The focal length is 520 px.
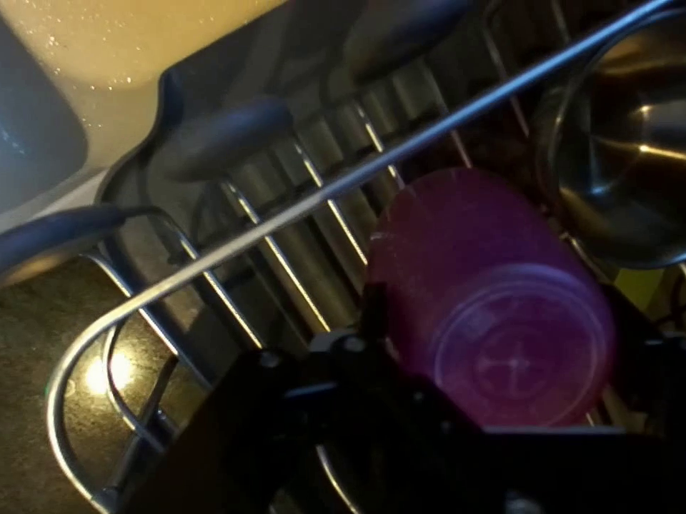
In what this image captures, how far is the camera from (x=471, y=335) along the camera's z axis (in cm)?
13.4

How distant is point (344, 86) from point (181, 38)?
269 mm

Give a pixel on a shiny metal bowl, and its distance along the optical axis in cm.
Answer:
(665, 143), 20.6 cm

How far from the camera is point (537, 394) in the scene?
0.139 m

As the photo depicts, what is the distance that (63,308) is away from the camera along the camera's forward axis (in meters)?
0.285

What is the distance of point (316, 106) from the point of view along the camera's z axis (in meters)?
0.239

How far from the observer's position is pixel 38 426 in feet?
0.995

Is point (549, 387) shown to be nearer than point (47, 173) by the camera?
Yes

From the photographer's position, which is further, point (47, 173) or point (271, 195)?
point (47, 173)

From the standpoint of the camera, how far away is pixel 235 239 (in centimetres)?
16.0

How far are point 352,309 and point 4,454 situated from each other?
21.1cm

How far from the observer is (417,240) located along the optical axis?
165 mm

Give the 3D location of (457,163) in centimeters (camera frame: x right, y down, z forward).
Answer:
(5.4, -4.4, 24.3)

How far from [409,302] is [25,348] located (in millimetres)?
235

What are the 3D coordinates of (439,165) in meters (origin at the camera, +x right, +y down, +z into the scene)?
(0.045, -0.043, 0.244)

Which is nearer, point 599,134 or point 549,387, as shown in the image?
point 549,387

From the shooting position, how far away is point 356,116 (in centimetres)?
24.2

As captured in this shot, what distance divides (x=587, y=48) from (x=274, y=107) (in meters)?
0.096
